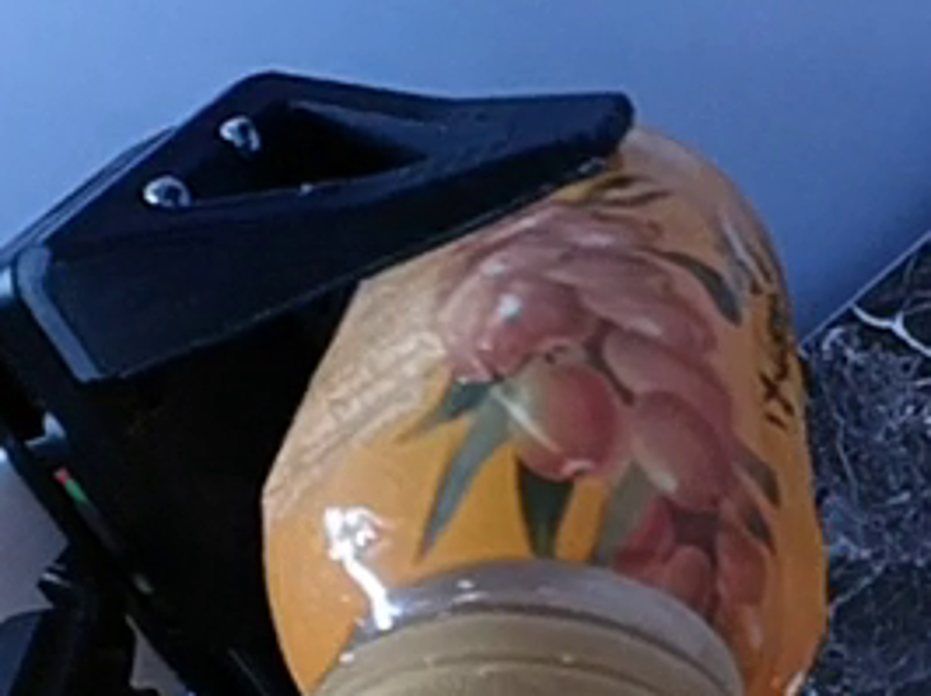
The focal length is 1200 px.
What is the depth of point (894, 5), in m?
0.696
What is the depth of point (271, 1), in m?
0.566
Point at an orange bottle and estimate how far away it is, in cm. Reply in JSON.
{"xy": [547, 550], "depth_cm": 10.3}
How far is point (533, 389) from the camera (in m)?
0.112
